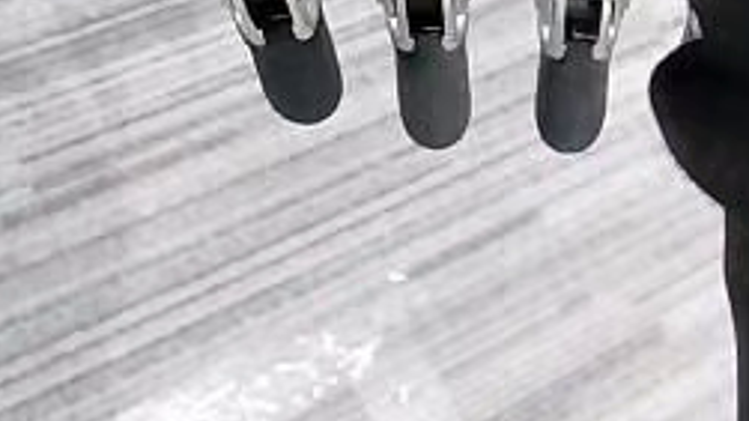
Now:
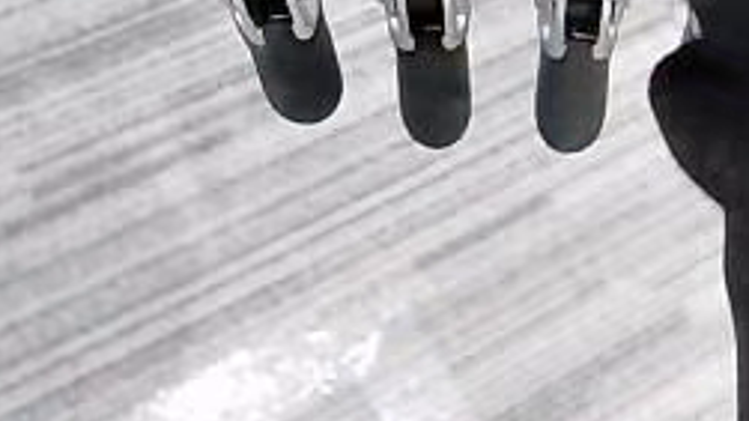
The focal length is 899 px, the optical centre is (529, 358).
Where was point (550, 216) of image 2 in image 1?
[540, 230]
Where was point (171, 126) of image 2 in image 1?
[175, 123]
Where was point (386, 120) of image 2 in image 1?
[387, 128]
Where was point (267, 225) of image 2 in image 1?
[269, 228]
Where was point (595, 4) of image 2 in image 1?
on the gripper
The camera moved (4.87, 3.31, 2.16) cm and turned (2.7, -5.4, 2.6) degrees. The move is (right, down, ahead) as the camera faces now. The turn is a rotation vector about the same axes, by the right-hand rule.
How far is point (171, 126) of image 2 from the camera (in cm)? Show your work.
Match in image 1: (175, 123)
Lens distortion: small
With the camera's turn undone = (175, 123) rotated by (-2.7, 5.4, -2.6) degrees = (264, 188)
Disparity in x = 264 - 171 = 93 px
Pixels from centre = 264 - 529 = -265 px
Depth = (focal length * move right - pixels from centre * move ahead) / disparity = (899 * 4.87 - (-265) * 2.16) / 93 = (4378.13 - (-572.4)) / 93 = 4950.53 / 93 = 53.2 cm
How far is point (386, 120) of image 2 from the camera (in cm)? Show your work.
Match in image 1: (387, 128)
Lens distortion: small
With the camera's turn undone = (387, 128) rotated by (-2.7, 5.4, -2.6) degrees = (465, 179)
Disparity in x = 465 - 386 = 79 px
Pixels from centre = 465 - 529 = -64 px
Depth = (focal length * move right - pixels from centre * move ahead) / disparity = (899 * 4.87 - (-64) * 2.16) / 79 = (4378.13 - (-138.24)) / 79 = 4516.37 / 79 = 57.2 cm
